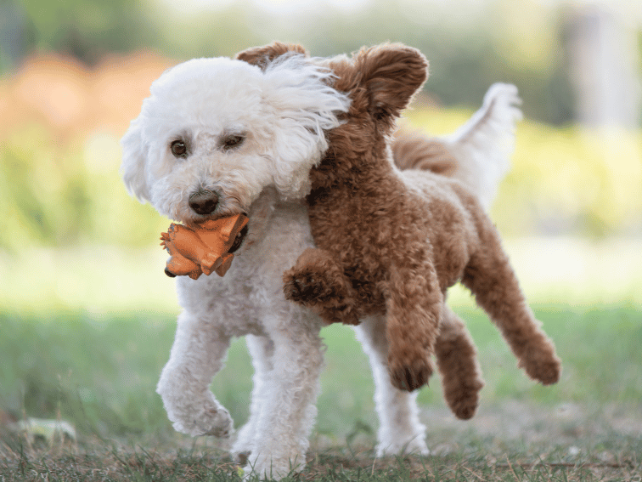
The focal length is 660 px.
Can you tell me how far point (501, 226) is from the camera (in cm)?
1163

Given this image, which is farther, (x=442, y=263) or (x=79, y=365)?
(x=79, y=365)

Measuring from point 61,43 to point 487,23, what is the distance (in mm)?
12419

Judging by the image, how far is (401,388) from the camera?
2.09 m

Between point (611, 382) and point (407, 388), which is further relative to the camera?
point (611, 382)

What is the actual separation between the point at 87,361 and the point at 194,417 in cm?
297

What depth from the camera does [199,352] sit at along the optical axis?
2.37 meters

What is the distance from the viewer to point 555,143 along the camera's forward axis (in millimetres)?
11662

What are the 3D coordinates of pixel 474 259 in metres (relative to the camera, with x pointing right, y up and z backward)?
(0.62, -0.08, -2.66)

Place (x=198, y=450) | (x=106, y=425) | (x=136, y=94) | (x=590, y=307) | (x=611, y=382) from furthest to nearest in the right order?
(x=136, y=94)
(x=590, y=307)
(x=611, y=382)
(x=106, y=425)
(x=198, y=450)

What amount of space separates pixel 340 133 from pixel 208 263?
631mm

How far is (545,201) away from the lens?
11.6m

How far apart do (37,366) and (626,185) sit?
33.6 ft

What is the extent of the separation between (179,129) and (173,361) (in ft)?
2.75

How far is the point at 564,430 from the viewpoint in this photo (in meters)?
3.76

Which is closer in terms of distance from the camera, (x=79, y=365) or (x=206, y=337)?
(x=206, y=337)

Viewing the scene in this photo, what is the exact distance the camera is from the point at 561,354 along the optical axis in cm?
528

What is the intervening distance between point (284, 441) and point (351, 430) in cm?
154

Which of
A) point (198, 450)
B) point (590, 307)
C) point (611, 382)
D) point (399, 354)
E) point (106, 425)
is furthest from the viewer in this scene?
point (590, 307)

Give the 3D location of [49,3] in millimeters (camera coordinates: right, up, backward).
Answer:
(-6169, 5387, -14976)

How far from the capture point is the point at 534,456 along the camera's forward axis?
2892 millimetres

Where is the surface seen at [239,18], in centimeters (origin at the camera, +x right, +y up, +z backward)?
(-234, 636, -1885)

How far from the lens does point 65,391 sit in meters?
3.99
